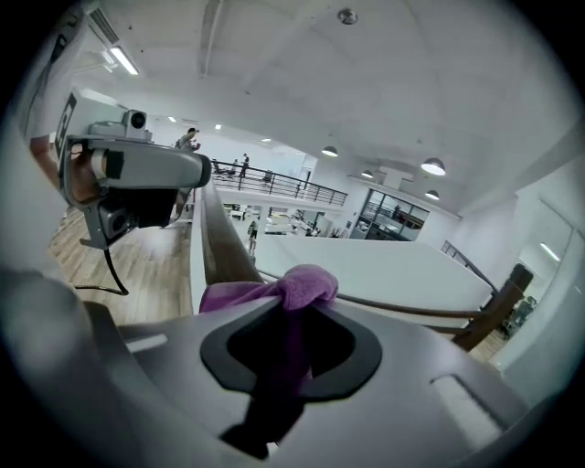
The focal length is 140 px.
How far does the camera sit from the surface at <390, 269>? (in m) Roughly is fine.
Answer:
1.20 m
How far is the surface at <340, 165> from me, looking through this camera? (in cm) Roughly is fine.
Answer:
598 cm
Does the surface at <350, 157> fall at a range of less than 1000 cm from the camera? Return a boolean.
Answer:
True
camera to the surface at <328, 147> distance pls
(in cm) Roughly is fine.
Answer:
366 cm
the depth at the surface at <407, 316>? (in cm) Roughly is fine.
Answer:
97 cm
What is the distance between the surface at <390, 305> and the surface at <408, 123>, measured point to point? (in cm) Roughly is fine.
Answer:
398 cm
